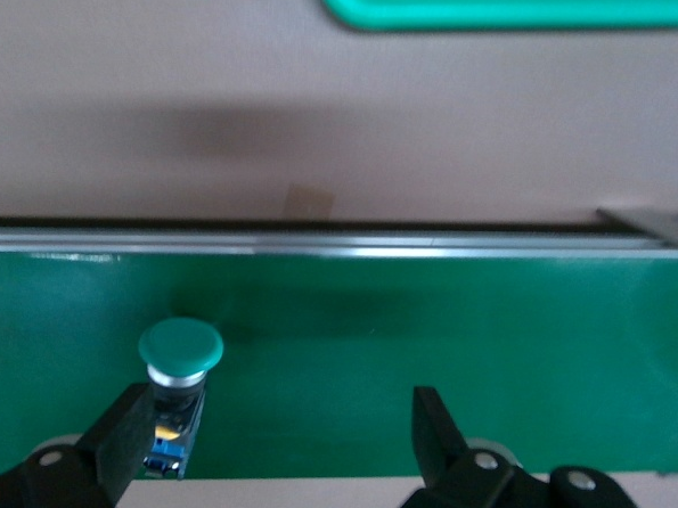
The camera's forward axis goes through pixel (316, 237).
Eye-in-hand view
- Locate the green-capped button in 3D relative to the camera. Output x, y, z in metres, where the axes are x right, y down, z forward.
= (-0.063, 0.052, 0.209)
